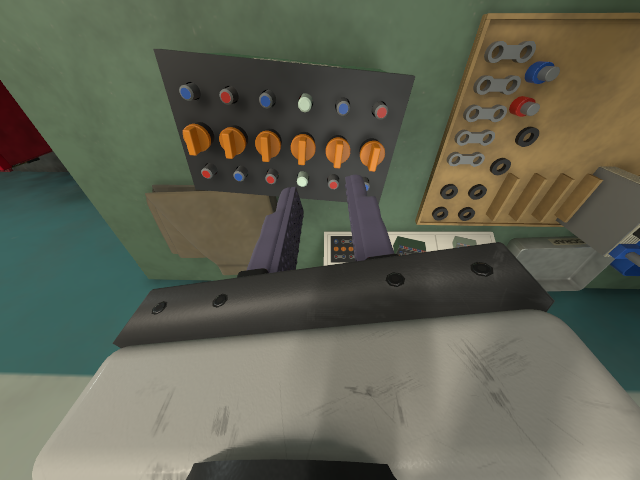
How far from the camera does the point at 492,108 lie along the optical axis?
0.38 meters

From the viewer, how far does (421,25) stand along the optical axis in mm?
333

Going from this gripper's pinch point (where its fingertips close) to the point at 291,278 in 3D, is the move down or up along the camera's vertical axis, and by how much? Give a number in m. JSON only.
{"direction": "down", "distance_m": 0.041}

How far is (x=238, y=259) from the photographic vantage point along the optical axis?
619 millimetres

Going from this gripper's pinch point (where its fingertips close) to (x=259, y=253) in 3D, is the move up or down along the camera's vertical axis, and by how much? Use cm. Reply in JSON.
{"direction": "down", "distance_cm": 3.6}

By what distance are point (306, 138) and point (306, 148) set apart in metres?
0.01

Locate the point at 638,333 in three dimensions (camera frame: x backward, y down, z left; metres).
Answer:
(-0.595, 0.245, -0.835)

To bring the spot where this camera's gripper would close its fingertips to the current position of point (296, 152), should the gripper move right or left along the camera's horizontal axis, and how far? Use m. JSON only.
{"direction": "left", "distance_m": 0.030}

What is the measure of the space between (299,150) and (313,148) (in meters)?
0.02

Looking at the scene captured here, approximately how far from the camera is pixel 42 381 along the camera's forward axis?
1.674ft

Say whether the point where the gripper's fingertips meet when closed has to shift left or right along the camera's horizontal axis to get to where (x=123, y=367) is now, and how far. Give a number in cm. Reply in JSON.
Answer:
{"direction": "left", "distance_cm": 5.1}

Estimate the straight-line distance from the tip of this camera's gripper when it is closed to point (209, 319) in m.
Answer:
0.11

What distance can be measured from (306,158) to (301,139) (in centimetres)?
2.7

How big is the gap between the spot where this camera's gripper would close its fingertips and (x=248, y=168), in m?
0.19

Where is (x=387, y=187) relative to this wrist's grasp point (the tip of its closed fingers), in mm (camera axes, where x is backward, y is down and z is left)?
(-351, -86, -147)

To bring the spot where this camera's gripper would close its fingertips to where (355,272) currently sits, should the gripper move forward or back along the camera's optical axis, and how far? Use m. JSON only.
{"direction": "back", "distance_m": 0.086}

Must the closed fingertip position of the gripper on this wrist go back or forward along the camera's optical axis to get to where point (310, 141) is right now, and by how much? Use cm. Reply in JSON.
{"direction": "forward", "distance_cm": 10.9}

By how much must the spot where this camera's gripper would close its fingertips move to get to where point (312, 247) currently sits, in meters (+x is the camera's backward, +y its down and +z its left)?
(-0.471, 0.050, 0.023)

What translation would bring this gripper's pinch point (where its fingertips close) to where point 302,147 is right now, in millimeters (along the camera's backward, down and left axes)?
(-98, -71, 21)

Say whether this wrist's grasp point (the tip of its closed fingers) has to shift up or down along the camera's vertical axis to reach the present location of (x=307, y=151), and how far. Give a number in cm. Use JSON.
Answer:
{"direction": "up", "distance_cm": 7.4}
